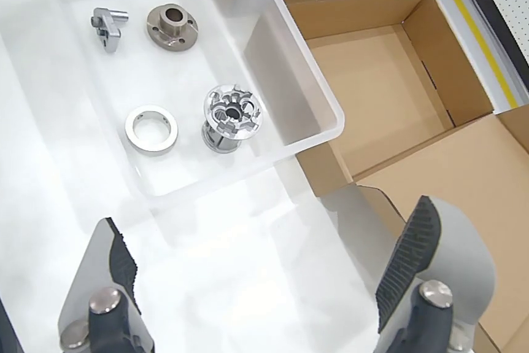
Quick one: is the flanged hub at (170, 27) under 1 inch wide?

no

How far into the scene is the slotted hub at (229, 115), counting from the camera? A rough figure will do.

The camera is separated from the slotted hub at (229, 115) by 11 inches.

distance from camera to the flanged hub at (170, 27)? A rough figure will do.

The flanged hub at (170, 27) lies at roughly 12 inches from the camera.

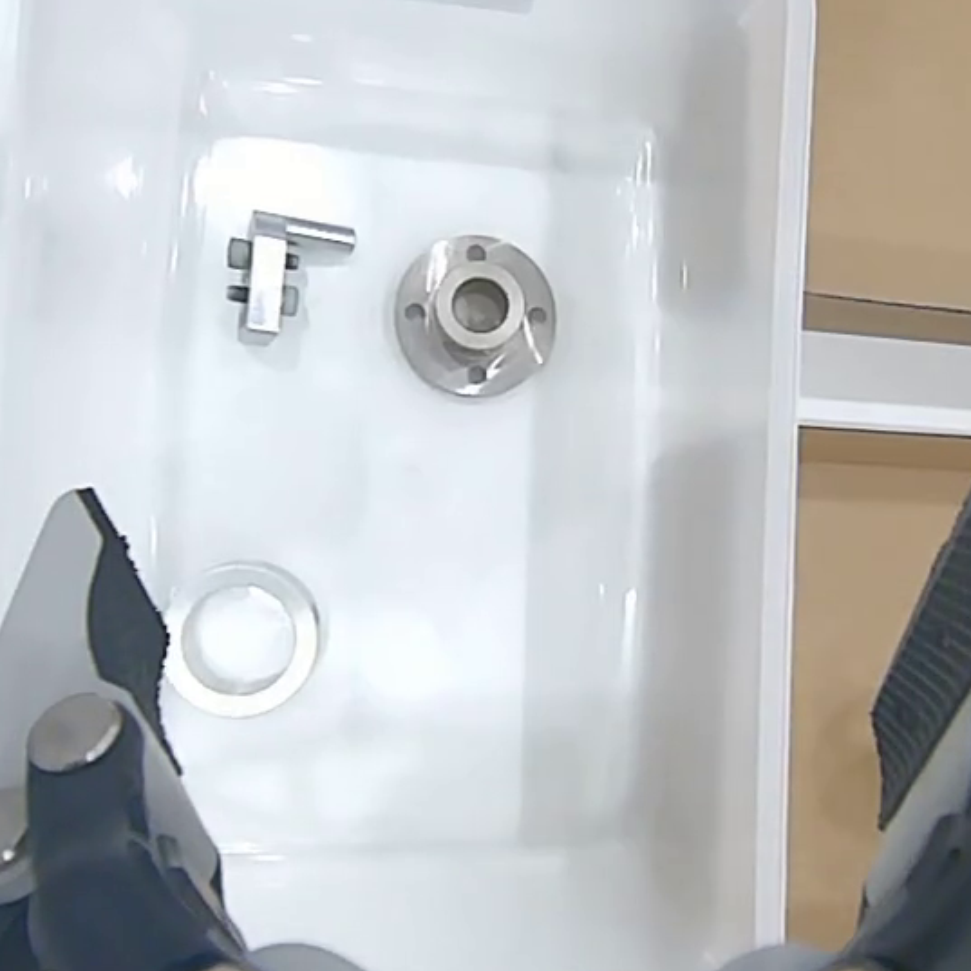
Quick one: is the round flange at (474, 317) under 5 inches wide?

yes

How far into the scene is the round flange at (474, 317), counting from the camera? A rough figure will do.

The camera is separated from the round flange at (474, 317) by 12 inches.

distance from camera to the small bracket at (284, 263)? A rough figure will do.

The small bracket at (284, 263) lies at roughly 11 inches from the camera.

